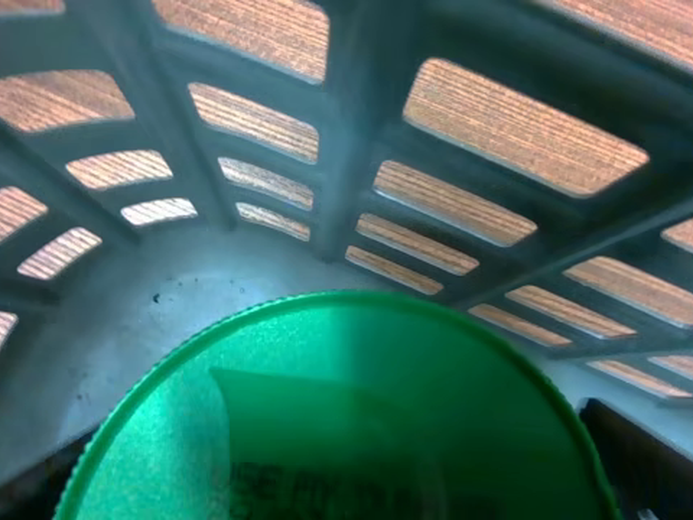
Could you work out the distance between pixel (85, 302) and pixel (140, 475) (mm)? ~90 millimeters
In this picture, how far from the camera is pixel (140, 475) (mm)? Estimated at 56 millimeters.
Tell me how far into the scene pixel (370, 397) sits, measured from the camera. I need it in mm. Its depth is about 58 millimeters.
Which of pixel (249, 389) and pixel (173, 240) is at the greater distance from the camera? Pixel (173, 240).
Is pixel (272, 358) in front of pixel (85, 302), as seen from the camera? Yes.
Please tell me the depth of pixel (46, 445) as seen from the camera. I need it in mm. Maybe 128 millimeters.
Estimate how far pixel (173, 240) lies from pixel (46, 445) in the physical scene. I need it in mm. Estimated: 64 millimeters.
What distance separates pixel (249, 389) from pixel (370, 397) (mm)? Looks like 15 millimeters.
